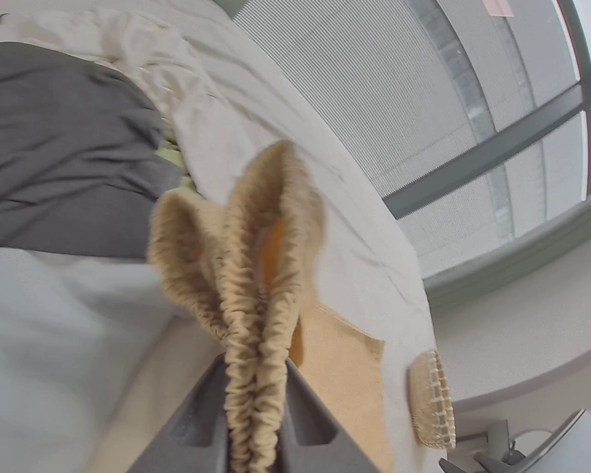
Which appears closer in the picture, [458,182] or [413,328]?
[413,328]

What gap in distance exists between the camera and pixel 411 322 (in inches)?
29.53

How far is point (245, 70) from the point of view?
1.693 ft

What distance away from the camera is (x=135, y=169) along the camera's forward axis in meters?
0.148

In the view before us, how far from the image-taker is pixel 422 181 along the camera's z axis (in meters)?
1.367

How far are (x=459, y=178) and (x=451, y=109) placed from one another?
37.0 cm

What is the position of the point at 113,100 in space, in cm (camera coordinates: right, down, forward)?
(-13.3, -10.5, 13.1)

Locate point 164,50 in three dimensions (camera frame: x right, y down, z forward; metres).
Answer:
(-0.131, -0.203, 0.188)

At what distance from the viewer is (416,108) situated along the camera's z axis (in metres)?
1.098

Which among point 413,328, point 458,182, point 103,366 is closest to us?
point 103,366

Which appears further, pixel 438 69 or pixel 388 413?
pixel 438 69

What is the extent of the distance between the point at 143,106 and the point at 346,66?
1130 millimetres

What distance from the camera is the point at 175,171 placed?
0.624 ft

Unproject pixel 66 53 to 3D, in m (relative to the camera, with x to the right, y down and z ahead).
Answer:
(-0.174, -0.150, 0.102)

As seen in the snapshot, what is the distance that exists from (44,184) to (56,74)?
90 millimetres

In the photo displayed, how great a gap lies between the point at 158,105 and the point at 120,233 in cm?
14.6

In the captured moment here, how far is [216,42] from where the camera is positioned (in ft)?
1.495

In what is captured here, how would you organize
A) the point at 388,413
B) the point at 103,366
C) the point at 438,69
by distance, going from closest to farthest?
the point at 103,366, the point at 388,413, the point at 438,69

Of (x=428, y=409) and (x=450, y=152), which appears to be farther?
(x=450, y=152)

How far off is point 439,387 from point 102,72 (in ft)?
2.364

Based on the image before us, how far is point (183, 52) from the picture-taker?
0.215 metres

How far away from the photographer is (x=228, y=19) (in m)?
0.676

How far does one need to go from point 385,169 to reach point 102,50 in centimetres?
141.2
